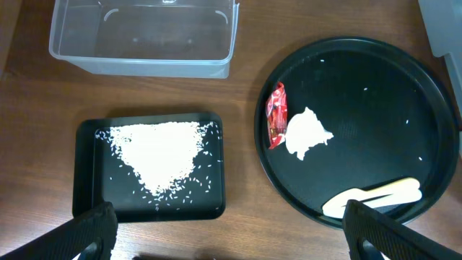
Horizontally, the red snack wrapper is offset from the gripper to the right.
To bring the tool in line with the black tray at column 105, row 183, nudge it left.
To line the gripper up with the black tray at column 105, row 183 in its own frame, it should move 24 cm to the left and 21 cm down.
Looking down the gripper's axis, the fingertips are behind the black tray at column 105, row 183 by 28 cm.
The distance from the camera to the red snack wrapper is 42 cm.
